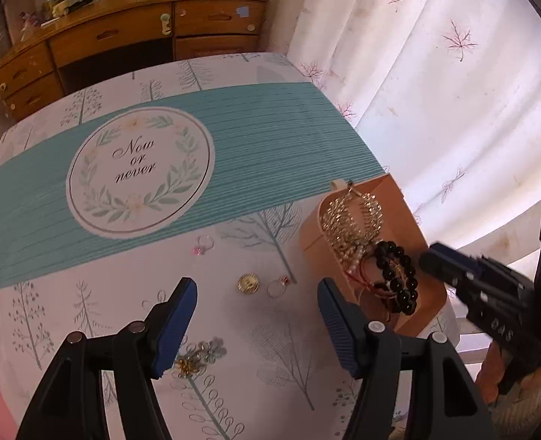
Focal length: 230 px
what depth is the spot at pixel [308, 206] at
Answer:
Approx. 270 mm
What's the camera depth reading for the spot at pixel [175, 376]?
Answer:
Approx. 164 mm
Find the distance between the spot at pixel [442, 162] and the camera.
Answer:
Approx. 343 mm
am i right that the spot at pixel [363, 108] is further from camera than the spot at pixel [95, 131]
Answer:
Yes
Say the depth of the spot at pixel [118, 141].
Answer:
Approx. 251 mm
